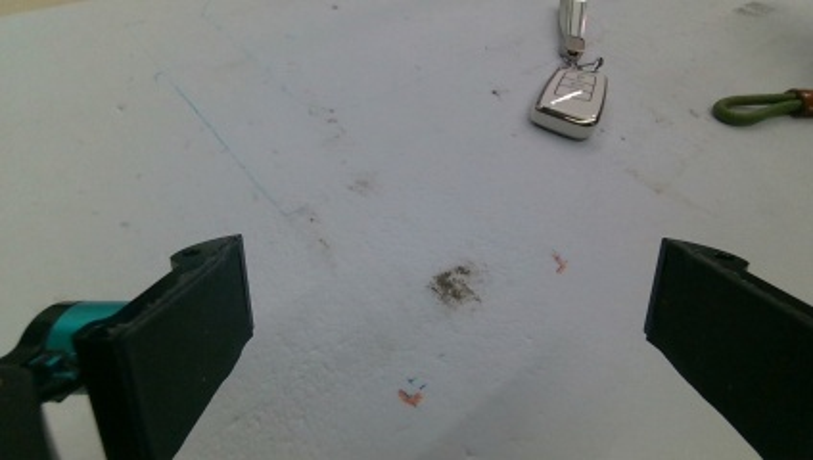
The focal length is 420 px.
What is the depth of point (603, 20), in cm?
38.2
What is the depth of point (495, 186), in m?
0.232
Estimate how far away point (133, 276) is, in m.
0.177
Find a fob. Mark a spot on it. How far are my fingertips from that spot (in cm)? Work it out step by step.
Where the fingertips would meet: at (442, 257), depth: about 11.4 cm
Fob: at (566, 112), depth: about 25.8 cm
Forward = object depth - fingertip depth = 25.8 - 11.4 = 14.4 cm
Right of the fingertips: about 9.0 cm
Down from the fingertips: about -8.1 cm
Distance = sqrt(forward^2 + right^2 + down^2) = sqrt(14.4^2 + 9.0^2 + (-8.1)^2) = 18.8 cm
